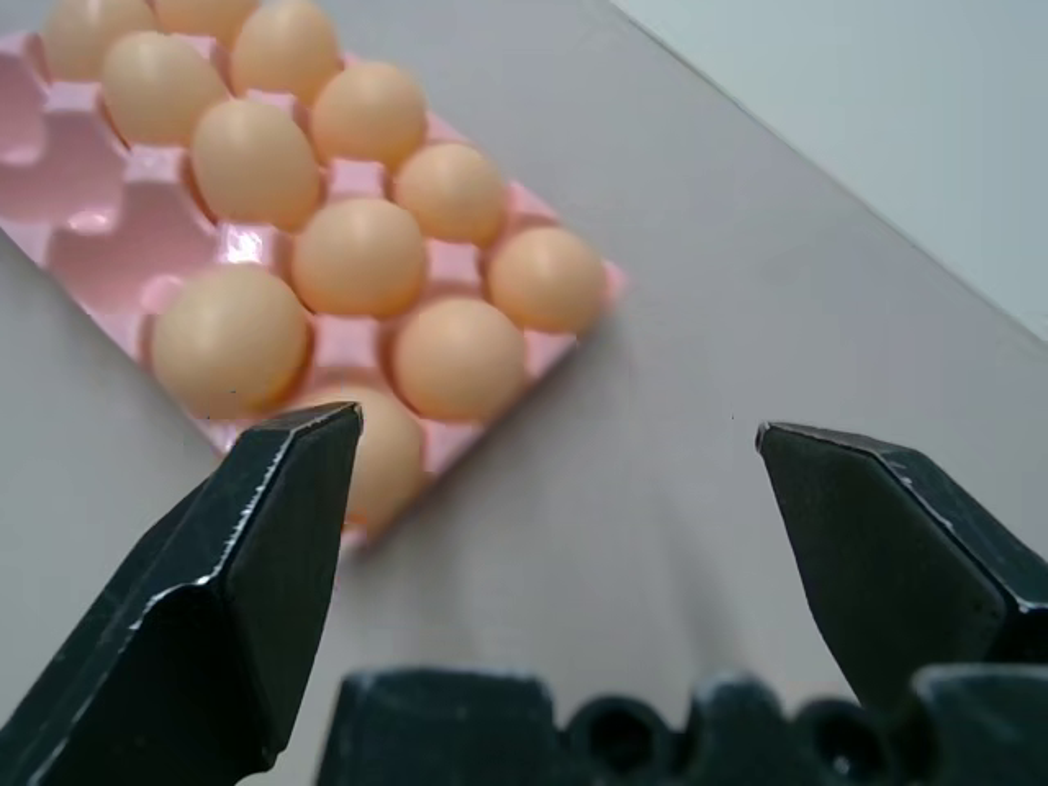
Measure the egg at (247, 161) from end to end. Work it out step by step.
Real size ≈ 4.0 cm
Edge pixels: (190, 152), (317, 172)
Size in the image = √((317 − 190)² + (172 − 152)²) = 129 px
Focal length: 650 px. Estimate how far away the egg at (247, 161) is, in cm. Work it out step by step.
Distance from the camera = focal length × real size / size in the image = 650 × 4.0 / 129 = 20.2 cm
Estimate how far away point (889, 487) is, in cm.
7.0
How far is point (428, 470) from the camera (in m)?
0.18
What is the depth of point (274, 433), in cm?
7.5
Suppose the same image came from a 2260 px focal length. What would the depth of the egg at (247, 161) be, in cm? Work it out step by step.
Distance from the camera = focal length × real size / size in the image = 2260 × 4.0 / 129 = 70.1 cm
